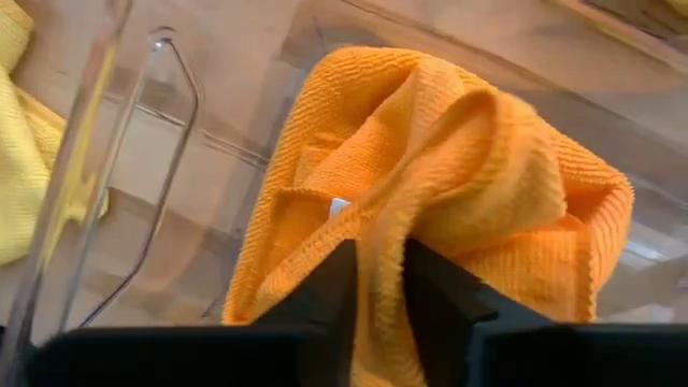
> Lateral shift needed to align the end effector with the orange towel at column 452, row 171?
17 millimeters to the right
